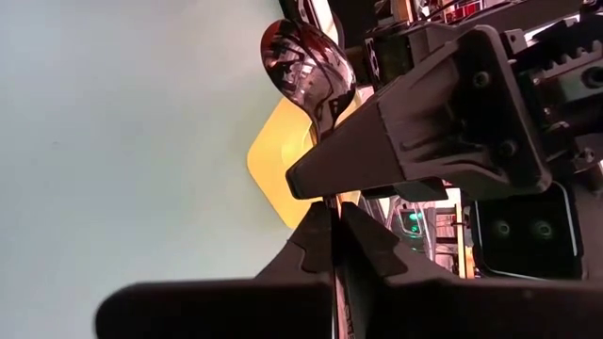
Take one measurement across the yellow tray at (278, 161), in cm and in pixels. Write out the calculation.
Physical size ≈ 12.5 cm
Opposite edges: (275, 108), (288, 226)
Size in pixels = sqrt((288 - 275)^2 + (226 - 108)^2) = 119 px
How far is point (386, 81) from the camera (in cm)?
38.8
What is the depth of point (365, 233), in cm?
7.9
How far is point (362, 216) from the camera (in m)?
0.091
